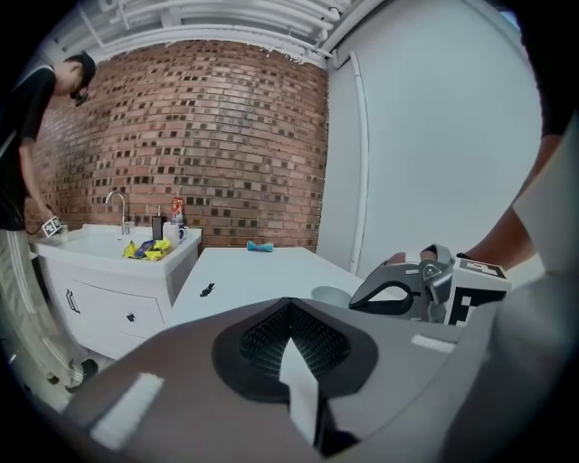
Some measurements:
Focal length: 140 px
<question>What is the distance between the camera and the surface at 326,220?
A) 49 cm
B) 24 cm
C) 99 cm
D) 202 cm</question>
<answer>C</answer>
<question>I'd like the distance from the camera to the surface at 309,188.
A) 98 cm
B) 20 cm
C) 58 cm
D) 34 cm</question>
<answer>A</answer>
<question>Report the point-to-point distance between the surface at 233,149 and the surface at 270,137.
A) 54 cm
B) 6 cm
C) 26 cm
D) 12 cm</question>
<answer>C</answer>
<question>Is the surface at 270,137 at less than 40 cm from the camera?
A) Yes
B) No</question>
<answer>B</answer>
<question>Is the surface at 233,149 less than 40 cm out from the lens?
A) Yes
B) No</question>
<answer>B</answer>
